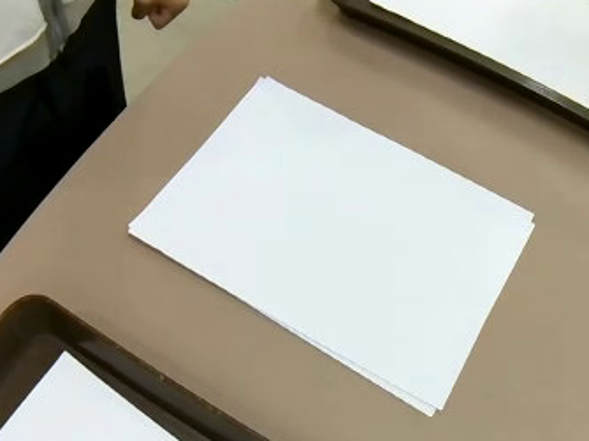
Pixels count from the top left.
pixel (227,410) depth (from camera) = 18 in.
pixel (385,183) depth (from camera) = 22 in.
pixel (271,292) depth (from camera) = 20 in.
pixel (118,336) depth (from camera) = 19 in.
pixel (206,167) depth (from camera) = 22 in.
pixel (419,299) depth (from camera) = 20 in.
